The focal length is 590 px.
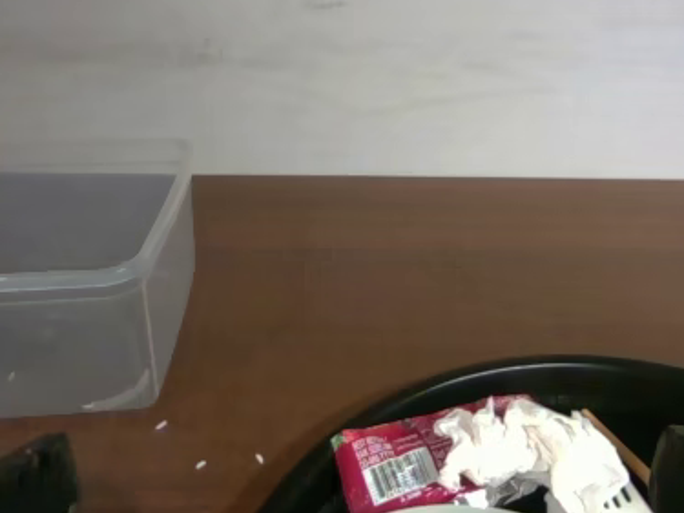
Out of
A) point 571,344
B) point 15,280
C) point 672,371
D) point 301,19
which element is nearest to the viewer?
point 15,280

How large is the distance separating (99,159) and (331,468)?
0.950 ft

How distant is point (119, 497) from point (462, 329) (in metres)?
0.230

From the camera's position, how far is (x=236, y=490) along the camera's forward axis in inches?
11.59

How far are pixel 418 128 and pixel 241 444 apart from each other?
386mm

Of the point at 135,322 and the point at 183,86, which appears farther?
the point at 183,86

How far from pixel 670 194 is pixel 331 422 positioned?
45.5 centimetres

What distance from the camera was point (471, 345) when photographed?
1.270ft

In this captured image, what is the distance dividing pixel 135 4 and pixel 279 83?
0.479 feet

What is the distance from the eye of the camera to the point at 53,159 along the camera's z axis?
0.441 metres

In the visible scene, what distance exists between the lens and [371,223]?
537 millimetres

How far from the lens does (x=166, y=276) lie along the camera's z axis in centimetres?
34.7

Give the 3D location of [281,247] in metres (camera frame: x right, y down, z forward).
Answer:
(-0.050, -0.008, 0.501)

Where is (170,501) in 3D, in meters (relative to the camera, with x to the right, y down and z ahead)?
(-0.082, 0.118, 0.290)

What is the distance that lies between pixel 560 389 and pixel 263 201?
34.1 cm

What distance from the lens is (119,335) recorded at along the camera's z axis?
0.311 metres

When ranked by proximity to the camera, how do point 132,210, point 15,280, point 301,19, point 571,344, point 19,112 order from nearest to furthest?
point 15,280 → point 571,344 → point 132,210 → point 301,19 → point 19,112

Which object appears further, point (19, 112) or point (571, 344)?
point (19, 112)

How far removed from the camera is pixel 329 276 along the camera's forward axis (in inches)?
18.16

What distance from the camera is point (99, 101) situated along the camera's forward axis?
23.40 inches

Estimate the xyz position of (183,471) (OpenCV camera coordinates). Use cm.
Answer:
(-8.0, 10.9, 30.5)

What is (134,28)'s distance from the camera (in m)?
0.558

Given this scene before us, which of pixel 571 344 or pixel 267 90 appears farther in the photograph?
pixel 267 90
